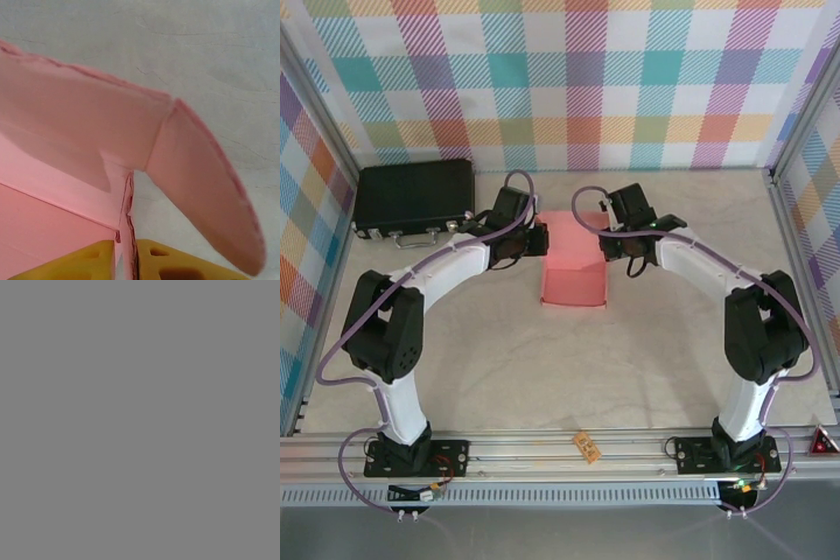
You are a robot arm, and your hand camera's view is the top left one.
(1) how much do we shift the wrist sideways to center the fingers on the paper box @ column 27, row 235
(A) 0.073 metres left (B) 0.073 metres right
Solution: A
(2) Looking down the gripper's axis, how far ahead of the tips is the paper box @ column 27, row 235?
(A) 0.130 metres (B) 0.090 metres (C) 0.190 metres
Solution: B
